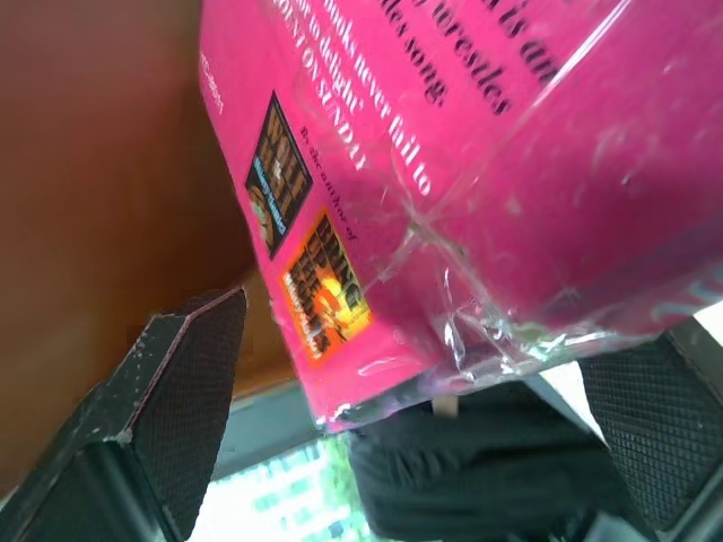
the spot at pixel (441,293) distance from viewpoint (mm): 76
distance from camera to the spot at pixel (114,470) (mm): 60
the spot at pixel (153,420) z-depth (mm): 63
